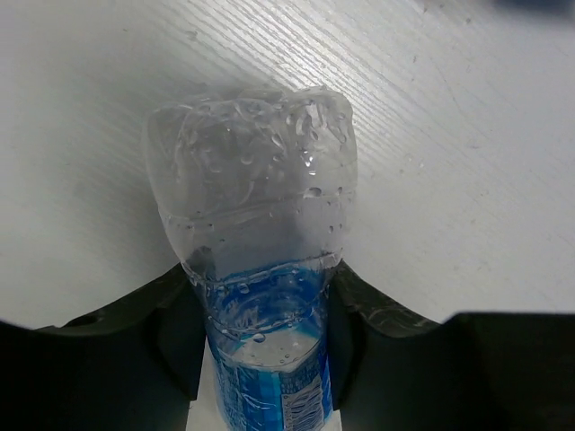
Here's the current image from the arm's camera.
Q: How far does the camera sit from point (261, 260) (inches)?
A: 4.7 inches
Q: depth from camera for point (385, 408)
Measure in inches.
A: 2.5 inches
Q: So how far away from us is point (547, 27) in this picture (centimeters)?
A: 15.3 centimeters
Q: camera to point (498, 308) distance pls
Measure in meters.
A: 0.206 meters
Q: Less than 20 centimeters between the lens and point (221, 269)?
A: yes
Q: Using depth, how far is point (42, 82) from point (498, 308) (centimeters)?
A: 25.7 centimeters
